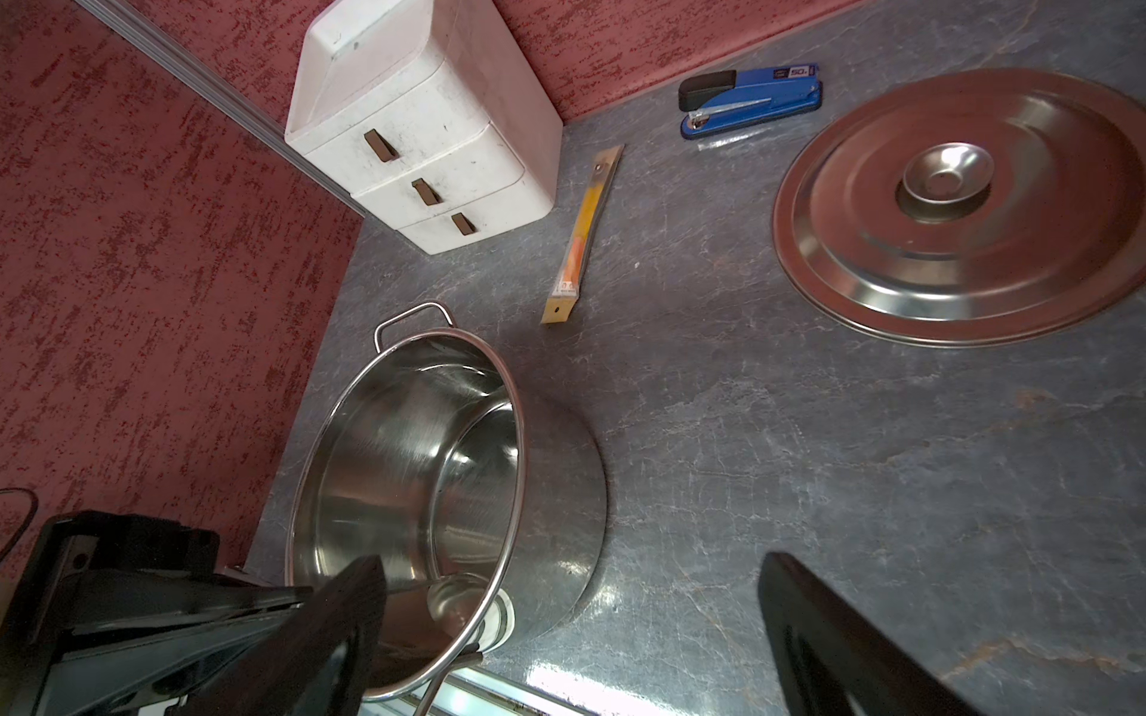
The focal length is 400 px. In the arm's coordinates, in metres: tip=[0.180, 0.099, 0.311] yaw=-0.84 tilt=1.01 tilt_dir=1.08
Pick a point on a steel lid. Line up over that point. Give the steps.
Steel lid: pixel (961, 217)
Spot straight below the gripper: (742, 569)
Error right in the picture ≈ 0.215 m
Error up in the picture ≈ 0.244 m
Picture right, in the arm's axes = (cos(yaw), sin(yaw)) = (cos(-0.84), sin(-0.84)) = (0.667, -0.745)
Picture up, in the arm's axes = (-sin(yaw), cos(yaw)) = (0.745, 0.667)
Move = error right * picture right + error up * picture up = 0.215 * (0.667, -0.745) + 0.244 * (0.745, 0.667) = (0.325, 0.003) m
Target = tip + move = (0.180, 0.099) + (0.325, 0.003) = (0.505, 0.102) m
Distance to move = sqrt(0.325^2 + 0.003^2) = 0.325 m
Lined up before moving (within 0.02 m)? 0.325 >= 0.02, so no
